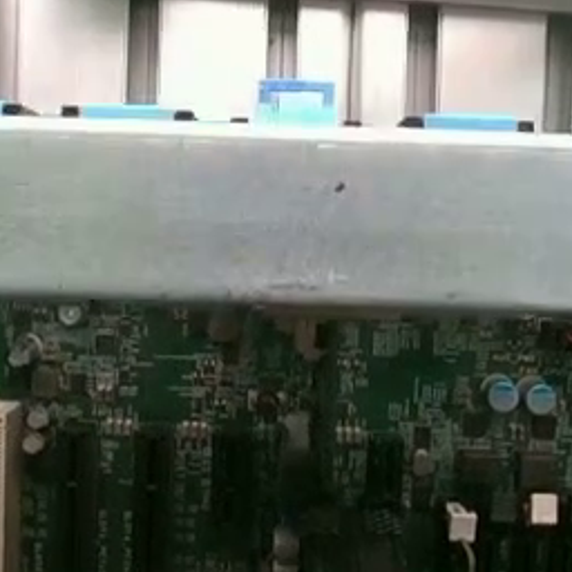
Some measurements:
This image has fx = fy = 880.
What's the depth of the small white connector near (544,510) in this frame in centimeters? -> About 21.8 cm from the camera.
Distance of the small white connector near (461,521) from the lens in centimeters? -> About 21.7 cm.
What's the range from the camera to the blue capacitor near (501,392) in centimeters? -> 22.8 cm or so.
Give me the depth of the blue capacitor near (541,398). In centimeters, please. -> I'd estimate 22.8 cm.
